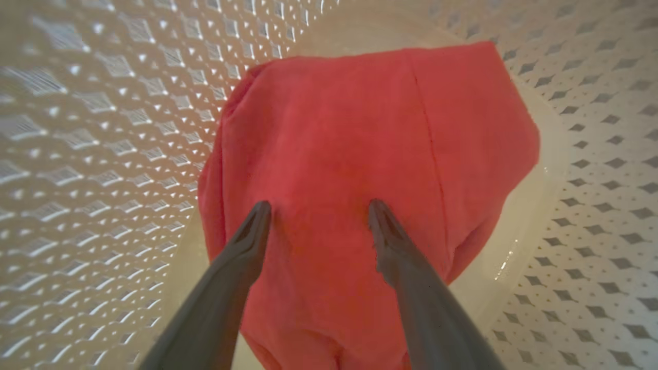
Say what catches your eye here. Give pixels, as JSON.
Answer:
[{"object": "perforated basket wall", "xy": [103, 128]}, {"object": "clothing", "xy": [370, 133]}]

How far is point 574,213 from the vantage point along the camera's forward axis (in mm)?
132

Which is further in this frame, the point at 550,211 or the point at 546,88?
the point at 550,211

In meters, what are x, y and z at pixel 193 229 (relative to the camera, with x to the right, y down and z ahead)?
(-0.079, 0.031, 0.148)

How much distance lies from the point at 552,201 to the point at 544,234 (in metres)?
0.020

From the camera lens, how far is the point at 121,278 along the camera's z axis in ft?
0.375

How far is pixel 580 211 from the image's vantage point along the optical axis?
0.130m

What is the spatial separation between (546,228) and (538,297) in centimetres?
3.9

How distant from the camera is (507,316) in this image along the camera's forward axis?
14.3 centimetres

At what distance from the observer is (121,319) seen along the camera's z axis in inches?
4.84

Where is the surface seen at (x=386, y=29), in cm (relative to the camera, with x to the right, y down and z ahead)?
(3.2, -7.9, 13.2)

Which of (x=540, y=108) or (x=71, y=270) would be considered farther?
(x=540, y=108)

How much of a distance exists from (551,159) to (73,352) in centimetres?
25.4

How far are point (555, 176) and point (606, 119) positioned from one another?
42mm

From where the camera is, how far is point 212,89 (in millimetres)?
112

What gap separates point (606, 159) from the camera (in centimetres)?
11.7

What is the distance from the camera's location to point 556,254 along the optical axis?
0.134 metres

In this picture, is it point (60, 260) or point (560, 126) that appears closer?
point (60, 260)
